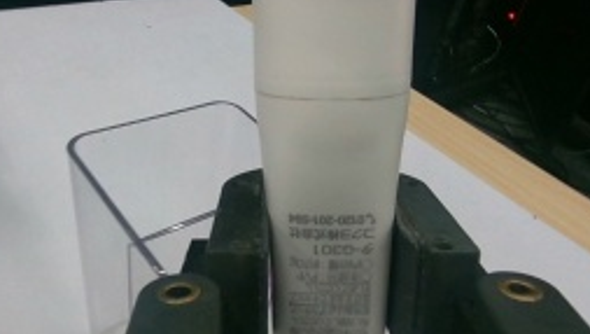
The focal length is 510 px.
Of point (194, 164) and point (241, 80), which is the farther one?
point (241, 80)

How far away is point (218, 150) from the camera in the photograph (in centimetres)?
18.9

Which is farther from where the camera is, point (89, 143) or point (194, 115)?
point (194, 115)

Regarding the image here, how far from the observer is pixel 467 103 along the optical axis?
187.5 centimetres

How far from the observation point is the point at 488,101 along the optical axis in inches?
74.88

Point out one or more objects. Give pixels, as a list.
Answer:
- clear plastic divided box [134,220]
- white tube [334,209]

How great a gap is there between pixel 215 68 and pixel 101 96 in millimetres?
106

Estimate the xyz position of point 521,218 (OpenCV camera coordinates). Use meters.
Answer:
(0.151, 0.034, 0.343)

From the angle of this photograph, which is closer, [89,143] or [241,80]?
[89,143]

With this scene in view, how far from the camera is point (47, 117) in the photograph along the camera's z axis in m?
0.334

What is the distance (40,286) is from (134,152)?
10.6 cm

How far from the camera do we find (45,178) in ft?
0.935

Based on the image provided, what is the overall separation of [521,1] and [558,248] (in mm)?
1653

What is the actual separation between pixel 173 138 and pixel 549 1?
5.859 feet

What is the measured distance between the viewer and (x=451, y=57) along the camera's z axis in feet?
5.855

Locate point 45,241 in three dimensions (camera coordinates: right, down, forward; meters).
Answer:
(-0.125, 0.037, 0.247)

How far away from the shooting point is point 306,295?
3.40 inches

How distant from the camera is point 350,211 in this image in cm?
8.2
